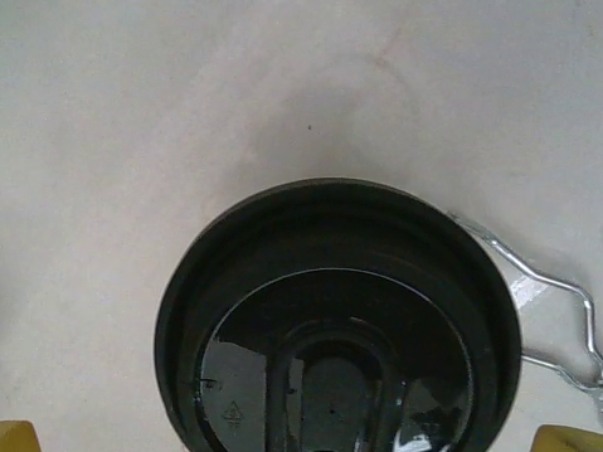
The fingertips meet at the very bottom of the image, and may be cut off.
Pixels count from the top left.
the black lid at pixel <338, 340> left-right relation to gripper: Right
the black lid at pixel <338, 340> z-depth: 4 in
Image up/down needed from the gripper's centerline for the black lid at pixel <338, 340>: Up
